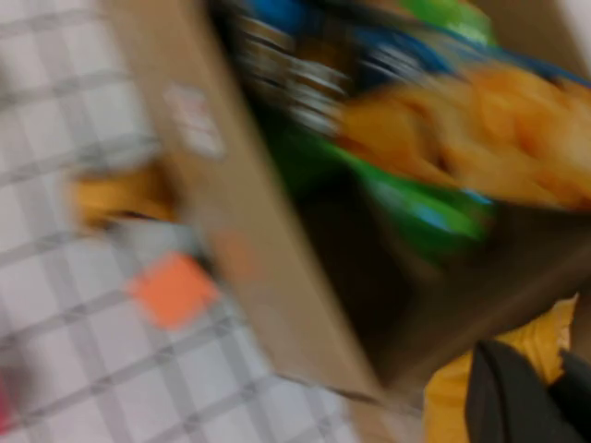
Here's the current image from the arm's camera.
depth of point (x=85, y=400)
Around 339 mm
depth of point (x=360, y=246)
Around 410 mm
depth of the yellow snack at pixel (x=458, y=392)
Around 125 mm
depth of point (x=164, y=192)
Around 365 mm
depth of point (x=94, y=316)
Around 349 mm
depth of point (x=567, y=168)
Around 254 mm
